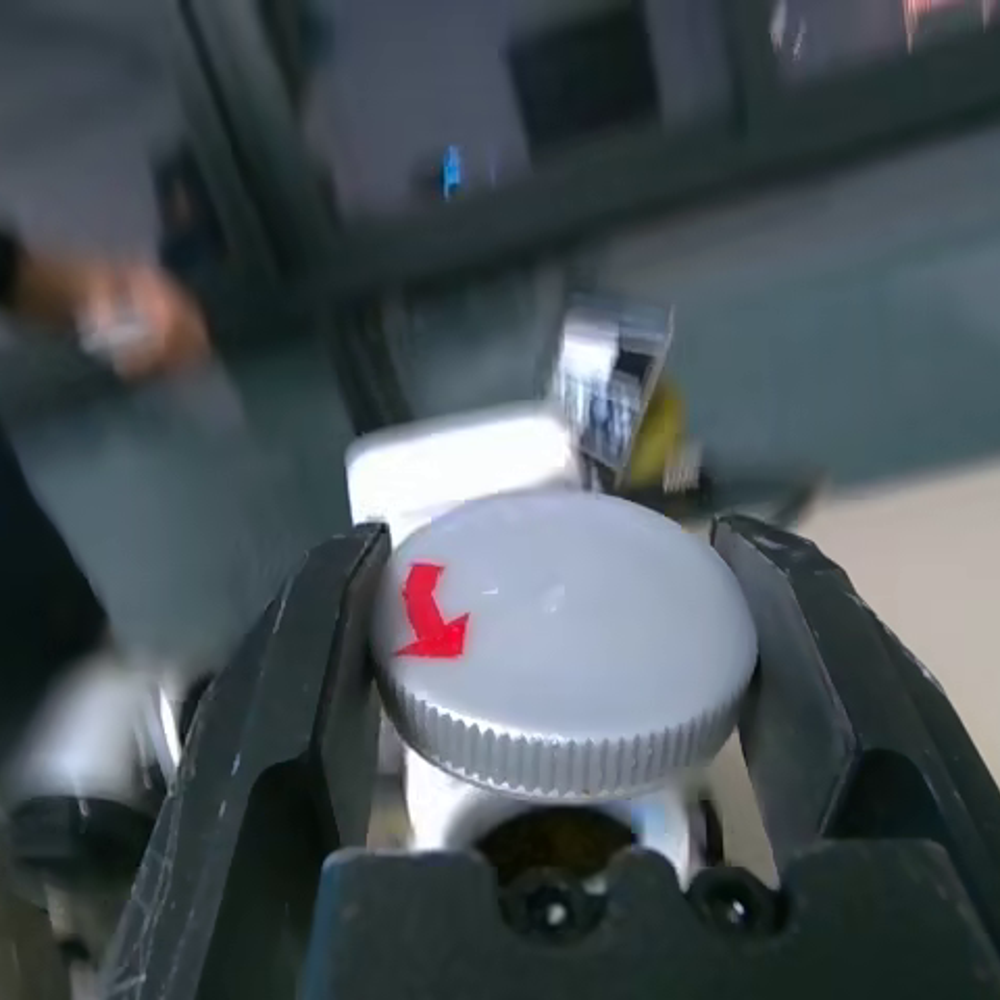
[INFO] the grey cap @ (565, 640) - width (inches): 2
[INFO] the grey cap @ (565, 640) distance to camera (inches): 4
